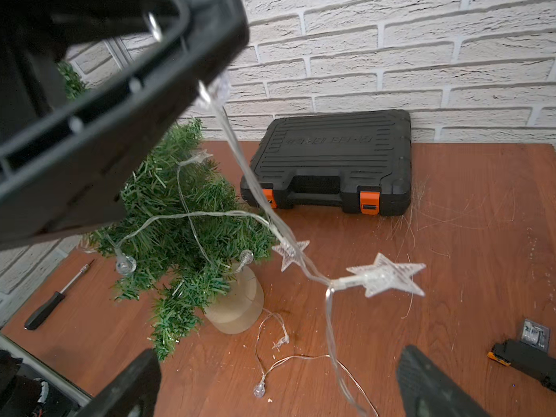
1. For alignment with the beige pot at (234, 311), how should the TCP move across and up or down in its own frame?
7.9 cm left, then 25.0 cm down
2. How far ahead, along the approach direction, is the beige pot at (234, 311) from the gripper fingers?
26.4 cm
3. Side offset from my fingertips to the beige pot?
7.9 cm left
